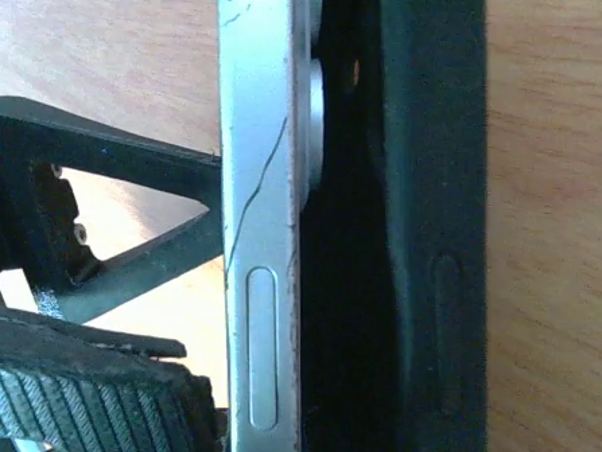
The scene depth at the point at (x=59, y=10) is 212 millimetres.
The scene depth at the point at (x=7, y=30) is 262 millimetres.
Between the point at (x=419, y=144) and the point at (x=186, y=168), the lens is nearest to the point at (x=419, y=144).
